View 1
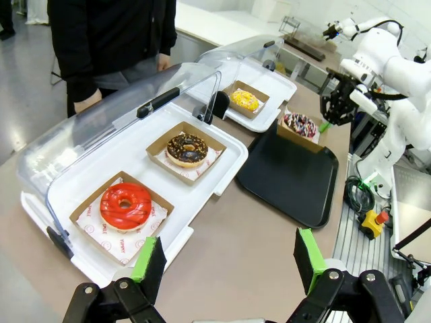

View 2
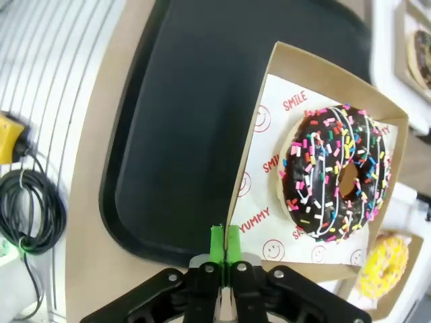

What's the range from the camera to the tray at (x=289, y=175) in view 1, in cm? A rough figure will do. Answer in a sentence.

The tray at (x=289, y=175) in view 1 has a depth from the camera of 63 cm.

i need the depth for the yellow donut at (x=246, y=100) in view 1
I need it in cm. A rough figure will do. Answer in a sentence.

The yellow donut at (x=246, y=100) in view 1 is at a depth of 75 cm.

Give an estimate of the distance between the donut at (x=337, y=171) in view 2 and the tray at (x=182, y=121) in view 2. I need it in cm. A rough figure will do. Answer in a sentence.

The donut at (x=337, y=171) in view 2 and the tray at (x=182, y=121) in view 2 sit about 16 cm from each other.

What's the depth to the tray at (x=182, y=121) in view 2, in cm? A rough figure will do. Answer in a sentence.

Relative to the camera, the tray at (x=182, y=121) in view 2 sits at a depth of 24 cm.

